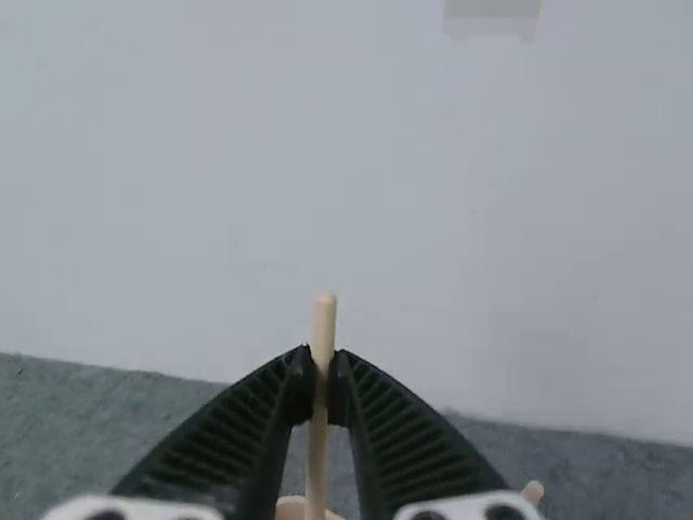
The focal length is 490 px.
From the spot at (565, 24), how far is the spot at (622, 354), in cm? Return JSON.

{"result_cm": 24.2}

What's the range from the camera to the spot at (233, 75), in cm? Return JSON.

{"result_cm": 32.8}

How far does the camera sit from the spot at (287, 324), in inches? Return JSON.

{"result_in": 17.0}

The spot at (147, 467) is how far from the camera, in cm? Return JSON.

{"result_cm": 8.1}

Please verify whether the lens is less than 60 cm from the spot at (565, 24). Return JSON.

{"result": true}

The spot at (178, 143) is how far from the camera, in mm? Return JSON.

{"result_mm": 364}

